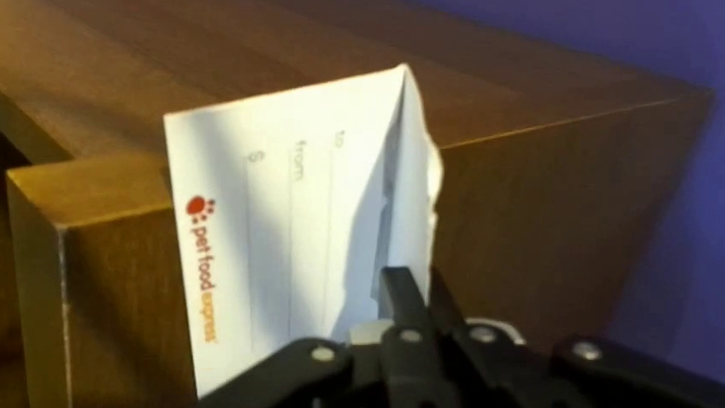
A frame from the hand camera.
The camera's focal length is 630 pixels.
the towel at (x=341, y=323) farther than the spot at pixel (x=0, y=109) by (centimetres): Not in view.
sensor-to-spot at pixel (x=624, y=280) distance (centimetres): 46
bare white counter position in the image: Not in the image.
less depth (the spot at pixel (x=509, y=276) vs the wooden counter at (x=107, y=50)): wooden counter at (x=107, y=50)
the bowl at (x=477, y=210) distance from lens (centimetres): Not in this picture.
